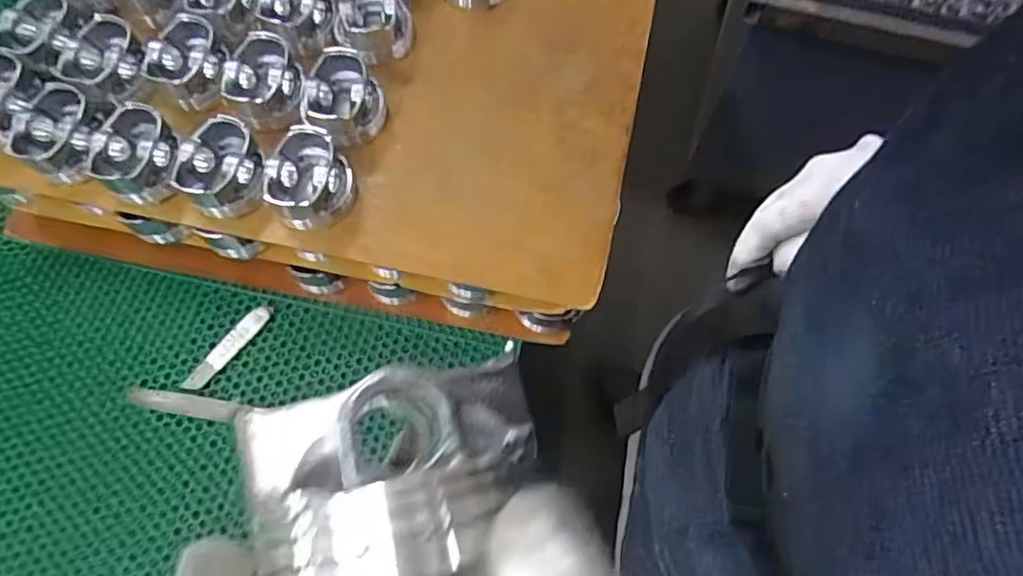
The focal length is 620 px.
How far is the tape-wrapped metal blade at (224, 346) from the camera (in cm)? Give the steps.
Opposite edges: (185, 389), (269, 306)
Real size ≈ 12.3 cm
Apparent size = √((269 - 185)² + (389 - 306)²) = 118 px
Distance from the camera = focal length · real size / apparent size = 620 · 12.3 / 118 = 64.6 cm
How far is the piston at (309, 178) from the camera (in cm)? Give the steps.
Opposite edges: (305, 124), (305, 230)
Real size ≈ 9.7 cm
Apparent size = 230 - 124 = 106 px
Distance from the camera = focal length · real size / apparent size = 620 · 9.7 / 106 = 56.7 cm
